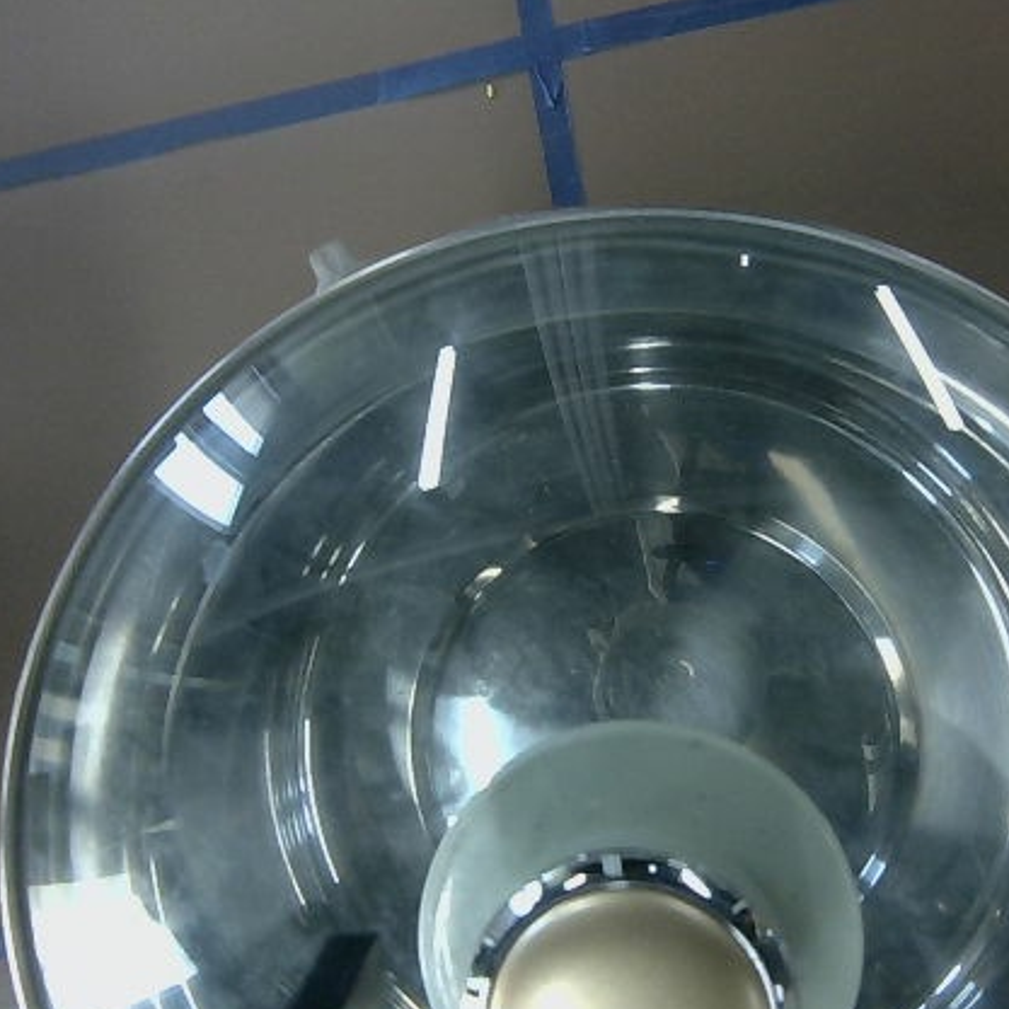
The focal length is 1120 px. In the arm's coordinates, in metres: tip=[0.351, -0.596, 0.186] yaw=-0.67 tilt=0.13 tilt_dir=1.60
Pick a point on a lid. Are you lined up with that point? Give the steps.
Lid: pixel (654, 514)
Spot straight below the gripper: (719, 952)
Gap right in the picture ≈ -0.018 m
Gap up in the picture ≈ 0.066 m
Picture right, in the arm's axes = (cos(yaw), sin(yaw)) = (cos(-0.67), sin(-0.67)) = (0.784, -0.621)
Picture up, in the arm's axes = (-sin(yaw), cos(yaw)) = (0.621, 0.784)
Move = gap right × picture right + gap up × picture up = -0.018 × (0.784, -0.621) + 0.066 × (0.621, 0.784) = (0.027, 0.063) m
Target = tip + move = (0.351, -0.596) + (0.027, 0.063) = (0.378, -0.533) m
Distance to move = √(0.027² + 0.063²) = 0.069 m
Lined up (within 0.02 m)? 0.069 ≥ 0.02, so no
